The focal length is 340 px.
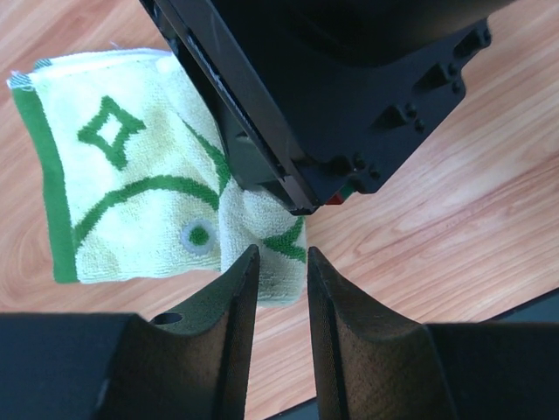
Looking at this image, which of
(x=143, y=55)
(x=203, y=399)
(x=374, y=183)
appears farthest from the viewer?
(x=143, y=55)

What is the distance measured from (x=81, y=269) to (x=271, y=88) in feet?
0.593

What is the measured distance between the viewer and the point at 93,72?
17.2 cm

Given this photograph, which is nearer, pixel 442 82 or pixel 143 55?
pixel 442 82

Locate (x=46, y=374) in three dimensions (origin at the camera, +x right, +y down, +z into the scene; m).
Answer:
(-0.021, 0.014, 0.030)

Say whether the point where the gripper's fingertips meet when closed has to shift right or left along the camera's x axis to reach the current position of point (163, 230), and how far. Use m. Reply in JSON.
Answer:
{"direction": "left", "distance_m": 0.064}

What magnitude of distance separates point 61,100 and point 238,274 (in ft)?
0.483

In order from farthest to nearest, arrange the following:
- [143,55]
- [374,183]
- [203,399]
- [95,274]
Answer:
[95,274], [143,55], [374,183], [203,399]

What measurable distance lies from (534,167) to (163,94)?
195 mm

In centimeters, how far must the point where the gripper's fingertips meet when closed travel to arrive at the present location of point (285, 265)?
2.2

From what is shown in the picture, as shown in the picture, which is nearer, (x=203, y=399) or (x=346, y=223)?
(x=203, y=399)

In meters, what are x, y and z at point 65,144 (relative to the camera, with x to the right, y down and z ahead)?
(-0.120, -0.037, 0.184)

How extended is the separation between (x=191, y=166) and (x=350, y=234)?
0.314ft

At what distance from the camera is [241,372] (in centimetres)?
9.3

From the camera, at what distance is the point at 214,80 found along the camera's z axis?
3.18 inches

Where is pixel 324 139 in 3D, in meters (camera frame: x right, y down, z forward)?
(0.008, -0.014, 0.066)

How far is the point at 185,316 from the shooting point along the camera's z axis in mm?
77

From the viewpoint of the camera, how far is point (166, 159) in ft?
0.589

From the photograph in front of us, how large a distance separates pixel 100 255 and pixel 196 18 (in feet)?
0.549

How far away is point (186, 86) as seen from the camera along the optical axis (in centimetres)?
16.3

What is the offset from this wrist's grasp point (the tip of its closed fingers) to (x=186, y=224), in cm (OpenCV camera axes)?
(-5.2, -1.4, 3.5)

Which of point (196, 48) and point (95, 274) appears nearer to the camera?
point (196, 48)

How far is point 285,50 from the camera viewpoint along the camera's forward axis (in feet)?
0.198

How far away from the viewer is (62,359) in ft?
0.101

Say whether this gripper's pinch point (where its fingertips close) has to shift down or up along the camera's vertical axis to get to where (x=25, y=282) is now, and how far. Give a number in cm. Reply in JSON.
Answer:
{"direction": "down", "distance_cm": 2.7}

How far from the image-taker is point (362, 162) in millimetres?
71
